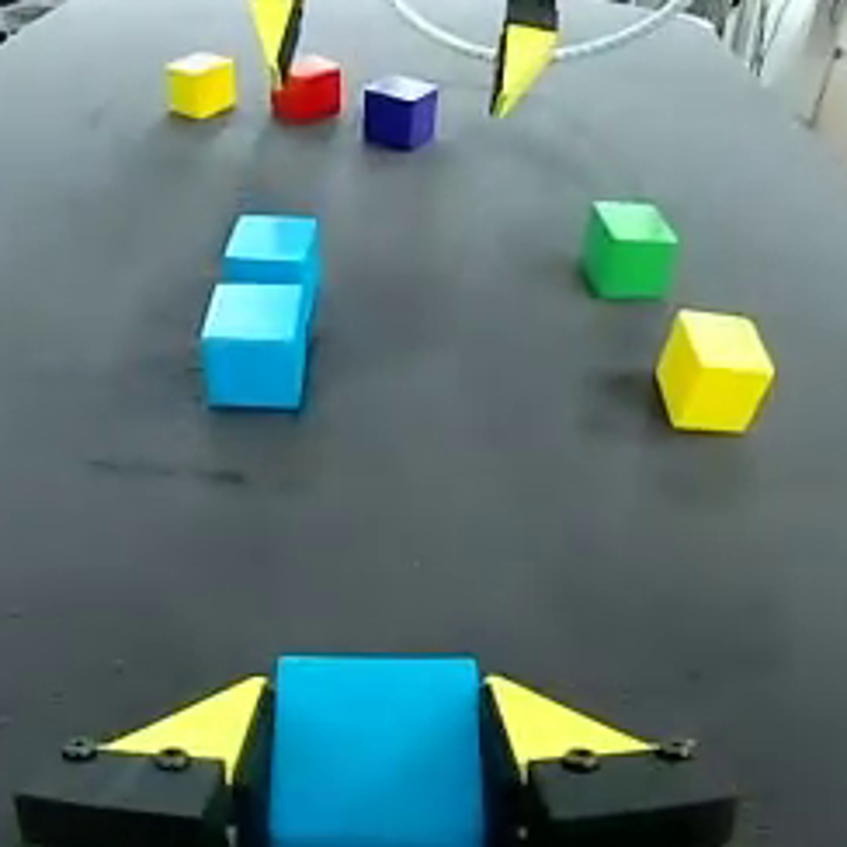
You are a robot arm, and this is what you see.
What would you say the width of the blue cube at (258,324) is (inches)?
1.3
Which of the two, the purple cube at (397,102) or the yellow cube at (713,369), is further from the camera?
purple cube
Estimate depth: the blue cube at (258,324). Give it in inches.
8.9
